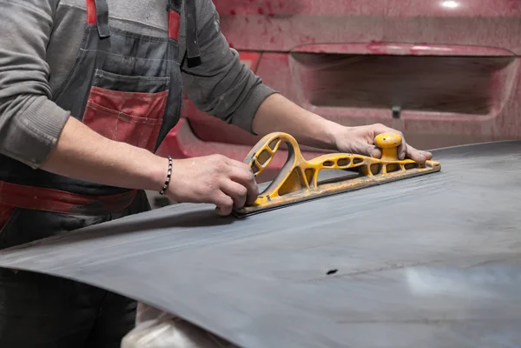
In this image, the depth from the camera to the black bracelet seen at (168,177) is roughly 1.9 metres.
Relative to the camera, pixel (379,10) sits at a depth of 2.6 metres.
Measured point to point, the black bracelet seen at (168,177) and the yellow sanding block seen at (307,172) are 0.3 metres apart.
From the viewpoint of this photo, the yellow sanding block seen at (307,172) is 2.1 metres away.
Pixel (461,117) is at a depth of 2.7 metres.
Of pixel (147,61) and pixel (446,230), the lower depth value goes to pixel (446,230).
